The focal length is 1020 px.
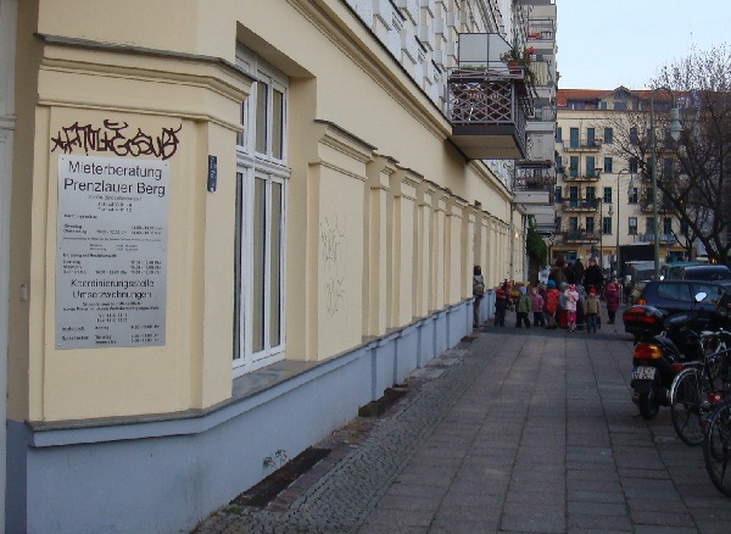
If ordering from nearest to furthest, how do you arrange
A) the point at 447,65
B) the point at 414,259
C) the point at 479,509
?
the point at 479,509
the point at 414,259
the point at 447,65

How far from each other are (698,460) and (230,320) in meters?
4.75

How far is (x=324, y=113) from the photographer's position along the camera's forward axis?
994 cm

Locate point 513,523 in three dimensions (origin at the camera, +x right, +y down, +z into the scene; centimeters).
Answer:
(101, 175, 693)

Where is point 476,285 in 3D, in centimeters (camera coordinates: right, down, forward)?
(289, 49, 2641)

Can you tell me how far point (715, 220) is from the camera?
132 ft

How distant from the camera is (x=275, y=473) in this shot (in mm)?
8148

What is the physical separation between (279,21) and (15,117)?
2924mm

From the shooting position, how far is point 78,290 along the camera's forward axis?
20.1ft

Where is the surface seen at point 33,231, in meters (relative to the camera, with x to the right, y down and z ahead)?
(-1.97, -0.21, 6.02)

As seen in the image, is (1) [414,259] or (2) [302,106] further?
(1) [414,259]

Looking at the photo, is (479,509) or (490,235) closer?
(479,509)

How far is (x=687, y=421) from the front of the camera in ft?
32.8

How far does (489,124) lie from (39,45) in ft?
49.1

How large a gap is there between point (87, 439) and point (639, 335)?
24.7ft

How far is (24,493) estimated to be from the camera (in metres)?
5.90

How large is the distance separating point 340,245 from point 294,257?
1.05 metres

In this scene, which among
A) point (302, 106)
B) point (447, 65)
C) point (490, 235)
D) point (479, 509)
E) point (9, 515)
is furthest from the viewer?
point (490, 235)

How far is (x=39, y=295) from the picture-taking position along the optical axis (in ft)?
19.8

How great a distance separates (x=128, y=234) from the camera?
627cm

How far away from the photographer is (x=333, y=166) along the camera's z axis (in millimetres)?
10062

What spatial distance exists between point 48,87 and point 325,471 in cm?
399
